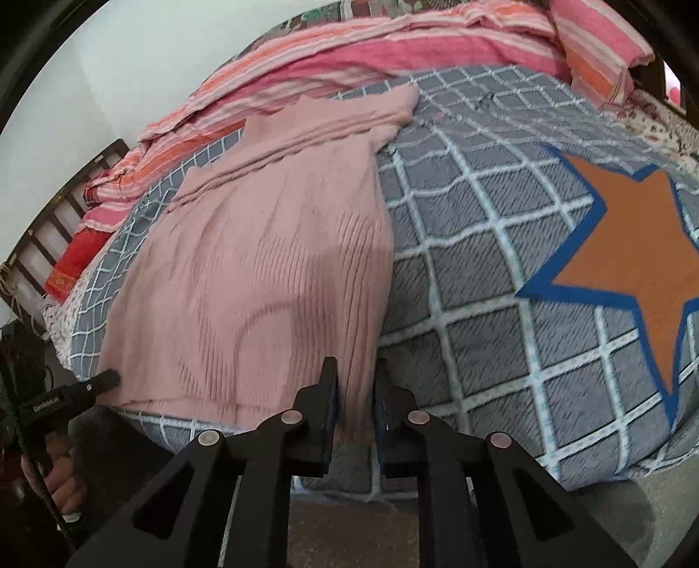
Looking at this photo, what's the depth of pixel (147, 229)?
A. 36.2 centimeters B. 23.9 centimeters
=> A.
Determine the distance from pixel (147, 229) to pixel (369, 161).
A. 15.8 centimeters B. 9.7 centimeters C. 25.8 centimeters D. 42.1 centimeters
=> D.
What's nearer the camera in this picture, pixel (382, 203) or pixel (351, 386)?
A. pixel (382, 203) B. pixel (351, 386)
=> B.
